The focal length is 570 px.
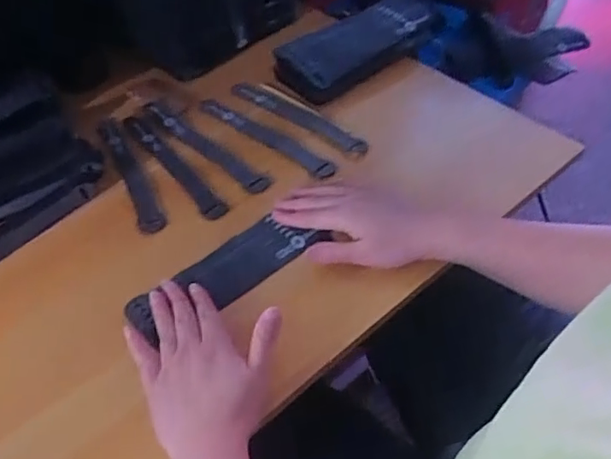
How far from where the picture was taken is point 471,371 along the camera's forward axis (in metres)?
0.573

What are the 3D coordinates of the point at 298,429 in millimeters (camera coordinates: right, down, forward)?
(-7, 199, 566)

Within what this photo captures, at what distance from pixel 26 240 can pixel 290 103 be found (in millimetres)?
337

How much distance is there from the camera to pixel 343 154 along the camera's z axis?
0.647 meters

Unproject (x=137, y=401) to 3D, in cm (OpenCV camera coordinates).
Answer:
(-12.8, 13.0, 43.2)

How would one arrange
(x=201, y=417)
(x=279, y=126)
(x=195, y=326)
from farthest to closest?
(x=279, y=126) → (x=195, y=326) → (x=201, y=417)

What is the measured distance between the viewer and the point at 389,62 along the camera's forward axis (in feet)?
2.676

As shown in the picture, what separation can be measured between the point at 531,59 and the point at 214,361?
0.888m

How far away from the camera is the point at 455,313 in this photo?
1.885 ft

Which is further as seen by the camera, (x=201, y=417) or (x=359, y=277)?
(x=359, y=277)

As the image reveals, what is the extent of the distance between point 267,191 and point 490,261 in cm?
23.4

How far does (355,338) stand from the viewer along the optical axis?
0.475 m

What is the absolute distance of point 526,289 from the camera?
494 mm

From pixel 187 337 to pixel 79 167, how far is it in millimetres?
249

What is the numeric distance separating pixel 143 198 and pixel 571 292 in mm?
412

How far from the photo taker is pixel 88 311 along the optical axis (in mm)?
531

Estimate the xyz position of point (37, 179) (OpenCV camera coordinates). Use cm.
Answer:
(-27.3, -5.1, 58.0)

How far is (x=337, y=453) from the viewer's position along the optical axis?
0.566 m

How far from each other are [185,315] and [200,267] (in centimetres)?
5.9

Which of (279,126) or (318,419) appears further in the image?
(279,126)

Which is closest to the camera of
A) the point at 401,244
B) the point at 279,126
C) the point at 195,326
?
the point at 195,326

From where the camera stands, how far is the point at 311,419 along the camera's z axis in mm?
570

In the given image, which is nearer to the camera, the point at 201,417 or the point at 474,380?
the point at 201,417
